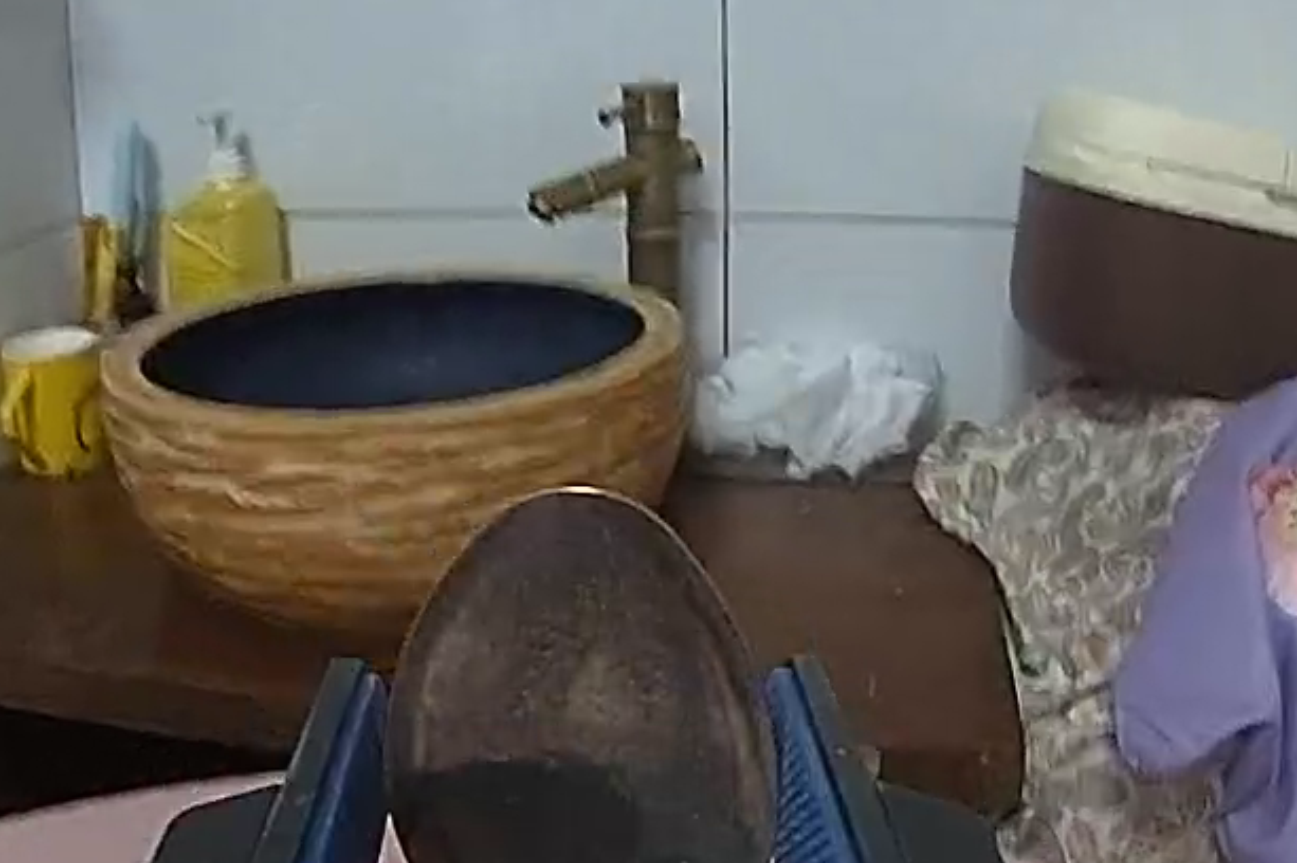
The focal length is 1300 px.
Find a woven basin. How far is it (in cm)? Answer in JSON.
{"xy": [307, 445], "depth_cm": 68.2}
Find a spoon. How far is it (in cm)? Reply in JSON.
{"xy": [576, 741], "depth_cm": 10.7}
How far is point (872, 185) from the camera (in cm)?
102.2
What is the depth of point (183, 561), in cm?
76.6
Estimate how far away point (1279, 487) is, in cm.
60.7
